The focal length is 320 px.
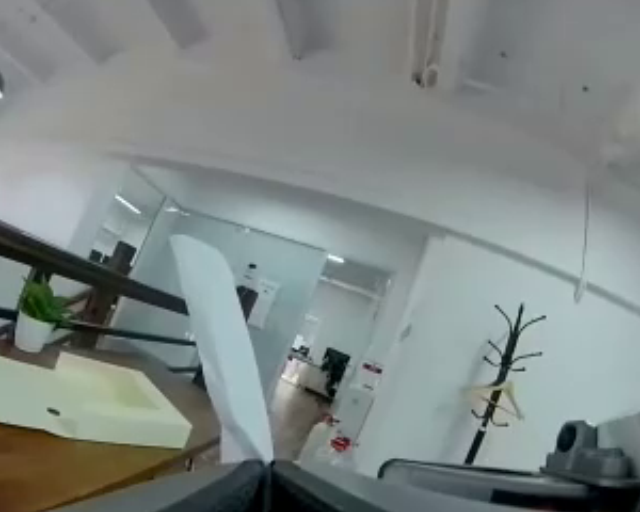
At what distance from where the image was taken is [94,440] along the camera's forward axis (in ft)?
1.367

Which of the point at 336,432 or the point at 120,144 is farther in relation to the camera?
the point at 120,144

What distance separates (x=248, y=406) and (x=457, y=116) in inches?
119.38

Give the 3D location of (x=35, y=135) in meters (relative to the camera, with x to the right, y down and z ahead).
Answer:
(-3.790, -1.849, 3.364)

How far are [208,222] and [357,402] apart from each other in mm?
3372

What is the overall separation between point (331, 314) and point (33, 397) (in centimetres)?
462.1

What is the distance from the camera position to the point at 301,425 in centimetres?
396.2

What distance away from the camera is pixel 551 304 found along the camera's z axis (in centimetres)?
210.7

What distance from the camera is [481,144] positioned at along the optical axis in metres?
2.508

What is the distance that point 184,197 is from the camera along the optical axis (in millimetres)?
4753

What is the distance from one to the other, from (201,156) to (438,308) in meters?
2.340

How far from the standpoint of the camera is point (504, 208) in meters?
2.306

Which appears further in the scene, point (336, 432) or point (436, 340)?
point (336, 432)

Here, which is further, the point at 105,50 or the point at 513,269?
the point at 105,50

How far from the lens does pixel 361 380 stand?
3188mm

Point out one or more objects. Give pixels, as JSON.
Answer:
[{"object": "paper", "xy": [227, 344]}]

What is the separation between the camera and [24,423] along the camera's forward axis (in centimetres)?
33.9

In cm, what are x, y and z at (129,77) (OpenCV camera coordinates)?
(-224.5, -231.0, 339.8)
